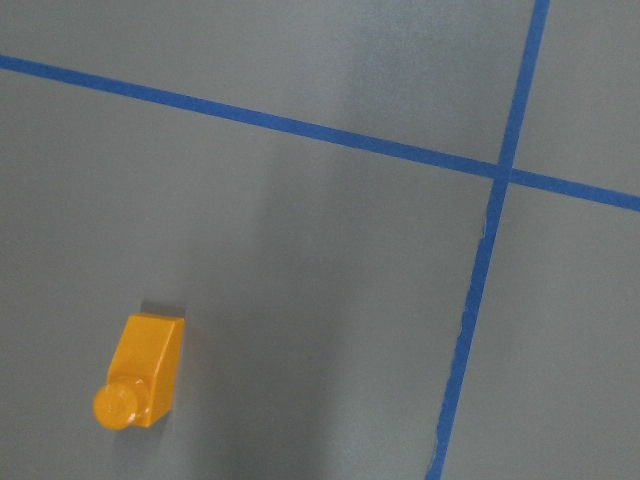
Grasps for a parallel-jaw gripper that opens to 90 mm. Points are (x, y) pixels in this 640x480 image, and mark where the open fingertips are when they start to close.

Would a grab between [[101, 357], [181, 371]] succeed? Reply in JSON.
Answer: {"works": true}

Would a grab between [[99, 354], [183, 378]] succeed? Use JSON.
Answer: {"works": true}

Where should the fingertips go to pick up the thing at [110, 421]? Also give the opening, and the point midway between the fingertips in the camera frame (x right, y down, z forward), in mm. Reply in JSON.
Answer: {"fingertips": [[100, 360], [181, 374]], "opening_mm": 54, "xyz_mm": [-116, 83, 296]}

